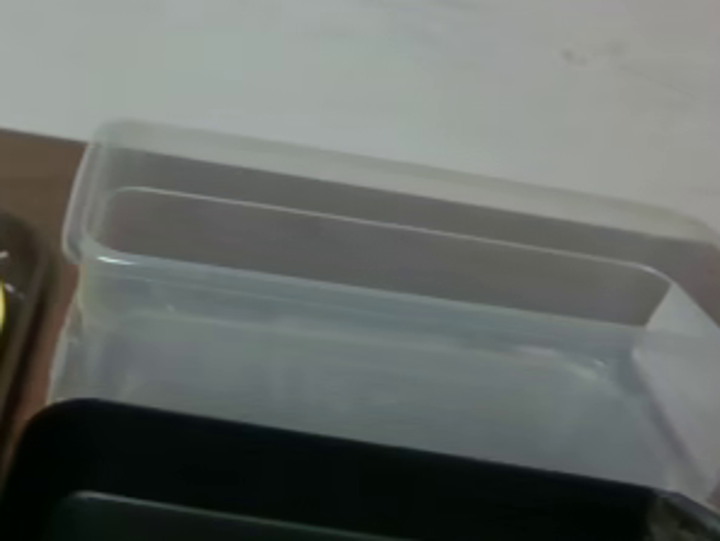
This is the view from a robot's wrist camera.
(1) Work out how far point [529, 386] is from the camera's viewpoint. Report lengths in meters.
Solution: approximately 0.332 meters
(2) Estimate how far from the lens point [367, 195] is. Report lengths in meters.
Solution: approximately 0.408 meters
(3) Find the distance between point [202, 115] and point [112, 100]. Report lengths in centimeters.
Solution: approximately 6.8 centimeters
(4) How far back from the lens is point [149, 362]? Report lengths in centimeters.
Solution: approximately 29.2 centimeters
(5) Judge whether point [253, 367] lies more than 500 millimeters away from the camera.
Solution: no
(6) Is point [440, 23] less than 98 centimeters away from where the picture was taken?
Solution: yes
